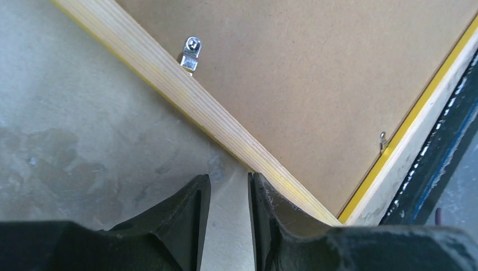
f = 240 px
**how far left or right do the fingers have to go to be in line with the metal clip @ [191, 50]**
Left by 1.9 centimetres.

**How far forward is the metal clip @ [191, 50], measured from the fingertips along where the gripper points?**
~3.6 centimetres.

